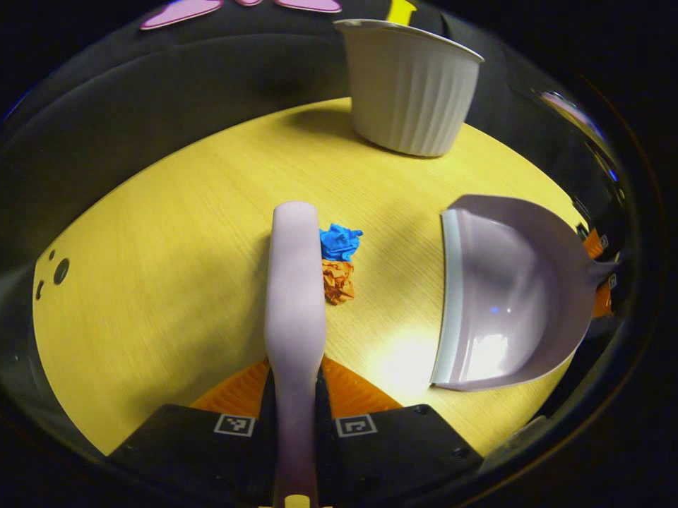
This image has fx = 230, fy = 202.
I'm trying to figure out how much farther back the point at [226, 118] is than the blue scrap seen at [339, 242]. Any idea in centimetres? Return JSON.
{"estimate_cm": 10.4}
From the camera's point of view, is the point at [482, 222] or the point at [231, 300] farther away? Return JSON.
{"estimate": "point at [482, 222]"}
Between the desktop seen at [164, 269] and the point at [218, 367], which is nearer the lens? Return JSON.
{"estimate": "point at [218, 367]"}
